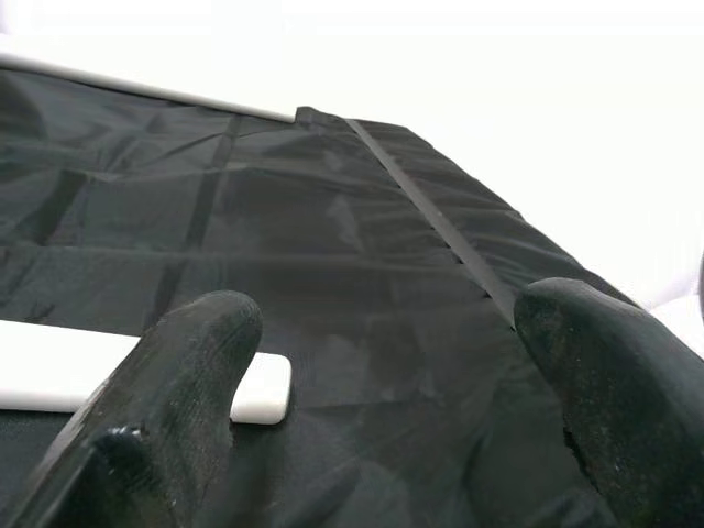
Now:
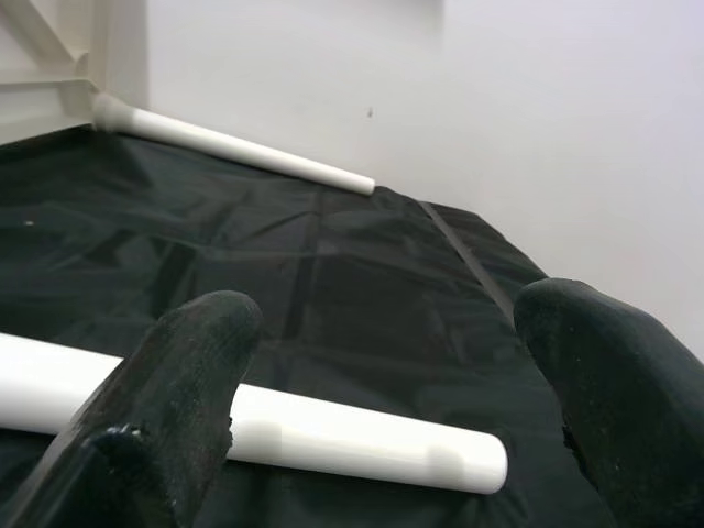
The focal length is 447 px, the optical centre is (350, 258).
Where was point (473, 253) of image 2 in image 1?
[395, 161]
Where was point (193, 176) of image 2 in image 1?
[92, 109]
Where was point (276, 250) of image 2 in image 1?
[182, 171]
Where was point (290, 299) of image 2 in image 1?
[194, 213]
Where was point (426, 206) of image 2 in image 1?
[352, 122]
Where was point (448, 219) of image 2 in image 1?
[374, 133]
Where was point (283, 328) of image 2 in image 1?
[183, 239]
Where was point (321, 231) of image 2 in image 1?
[234, 151]
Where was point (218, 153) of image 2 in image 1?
[122, 85]
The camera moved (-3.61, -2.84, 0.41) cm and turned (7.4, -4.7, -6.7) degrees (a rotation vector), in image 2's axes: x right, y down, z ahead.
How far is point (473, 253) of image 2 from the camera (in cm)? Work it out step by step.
Match in image 1: (395, 161)
Lens distortion: small
With the camera's turn undone = (395, 161) rotated by (-7.4, 4.7, 6.7) degrees = (439, 227)
Disparity in x = 439 - 473 = -34 px
Pixels from centre = 439 - 350 = 89 px
Depth = (focal length · move right - pixels from centre · move ahead) / disparity = (447 · (-3.61) - 89 · 0.41) / (-34) = (-1613.67 - 36.49) / (-34) = -1650.16 / (-34) = 48.5 cm
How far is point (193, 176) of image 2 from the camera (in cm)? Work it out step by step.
Match in image 1: (92, 109)
Lens distortion: small
With the camera's turn undone = (92, 109) rotated by (-7.4, 4.7, 6.7) degrees = (161, 151)
Disparity in x = 161 - 193 = -32 px
Pixels from centre = 161 - 350 = -189 px
Depth = (focal length · move right - pixels from centre · move ahead) / disparity = (447 · (-3.61) - (-189) · 0.41) / (-32) = (-1613.67 - (-77.49)) / (-32) = -1536.18 / (-32) = 48.0 cm
